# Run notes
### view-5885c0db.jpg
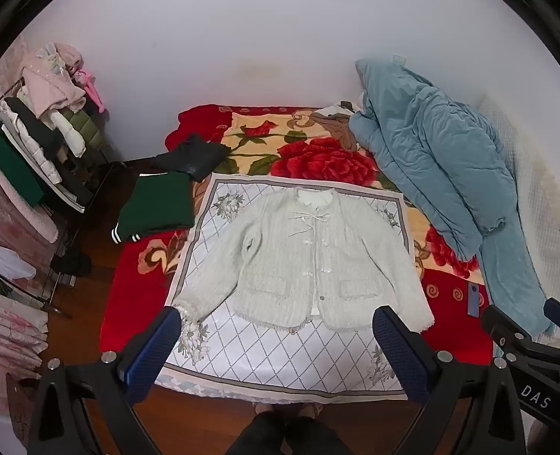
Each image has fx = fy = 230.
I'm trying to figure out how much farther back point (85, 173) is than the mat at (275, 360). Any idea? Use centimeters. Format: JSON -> {"result_cm": 73.5}
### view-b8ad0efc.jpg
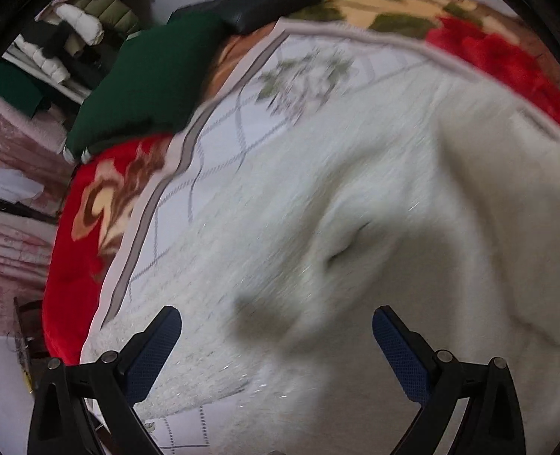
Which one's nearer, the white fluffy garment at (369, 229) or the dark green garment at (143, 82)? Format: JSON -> {"result": "white fluffy garment"}
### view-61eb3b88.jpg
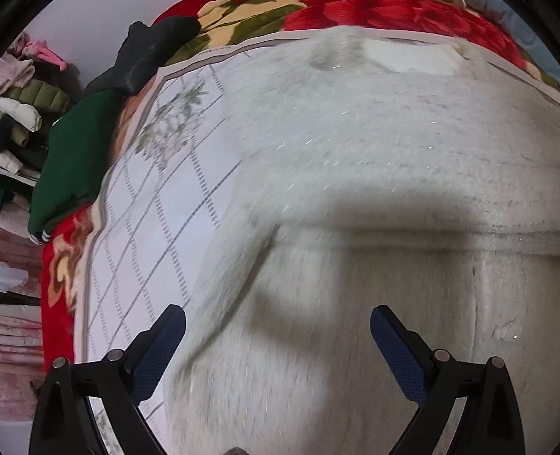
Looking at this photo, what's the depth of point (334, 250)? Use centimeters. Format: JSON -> {"result_cm": 15.9}
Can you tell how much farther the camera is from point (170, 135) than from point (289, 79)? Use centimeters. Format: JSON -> {"result_cm": 5.0}
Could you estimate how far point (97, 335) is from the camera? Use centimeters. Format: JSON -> {"result_cm": 21.1}
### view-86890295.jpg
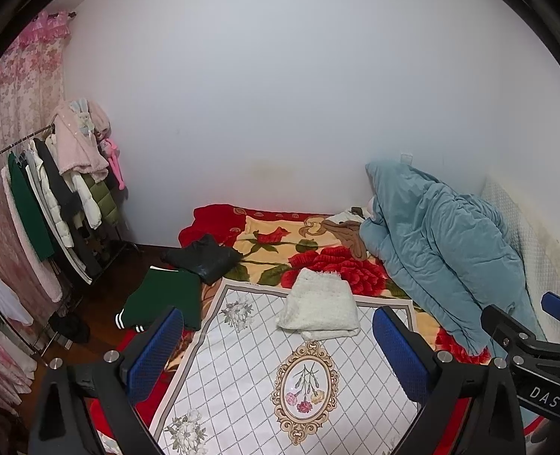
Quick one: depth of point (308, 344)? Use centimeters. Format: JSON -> {"result_cm": 71.6}
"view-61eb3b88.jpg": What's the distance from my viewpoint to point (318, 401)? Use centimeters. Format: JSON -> {"result_cm": 12.8}
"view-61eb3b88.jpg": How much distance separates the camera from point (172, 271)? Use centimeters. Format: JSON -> {"result_cm": 18.8}
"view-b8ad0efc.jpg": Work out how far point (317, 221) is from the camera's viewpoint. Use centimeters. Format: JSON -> {"result_cm": 17.9}
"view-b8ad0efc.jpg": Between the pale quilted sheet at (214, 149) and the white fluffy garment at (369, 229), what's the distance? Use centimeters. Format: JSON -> {"result_cm": 18.3}
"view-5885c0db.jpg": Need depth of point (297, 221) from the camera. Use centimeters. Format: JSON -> {"result_cm": 83.9}
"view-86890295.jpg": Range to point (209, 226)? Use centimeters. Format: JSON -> {"result_cm": 133.9}
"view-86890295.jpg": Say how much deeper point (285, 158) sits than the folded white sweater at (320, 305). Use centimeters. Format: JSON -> {"result_cm": 52.8}
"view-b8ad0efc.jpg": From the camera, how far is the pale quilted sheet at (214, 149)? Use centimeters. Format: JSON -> {"result_cm": 24.3}
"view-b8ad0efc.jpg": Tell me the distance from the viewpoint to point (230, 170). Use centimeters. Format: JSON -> {"result_cm": 22.8}
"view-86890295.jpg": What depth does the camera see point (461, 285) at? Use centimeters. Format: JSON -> {"result_cm": 69.9}
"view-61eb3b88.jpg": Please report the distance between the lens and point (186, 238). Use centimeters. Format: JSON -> {"result_cm": 19.1}
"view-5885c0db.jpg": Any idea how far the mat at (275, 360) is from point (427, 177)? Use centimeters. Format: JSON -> {"result_cm": 89.3}
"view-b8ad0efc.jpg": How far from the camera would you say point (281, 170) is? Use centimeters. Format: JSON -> {"result_cm": 20.2}
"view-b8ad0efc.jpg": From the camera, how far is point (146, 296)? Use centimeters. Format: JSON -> {"result_cm": 21.5}
